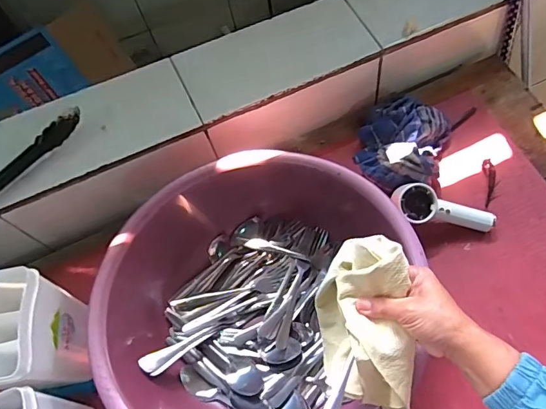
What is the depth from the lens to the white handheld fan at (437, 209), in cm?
66.1
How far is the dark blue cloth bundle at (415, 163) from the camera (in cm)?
70.9
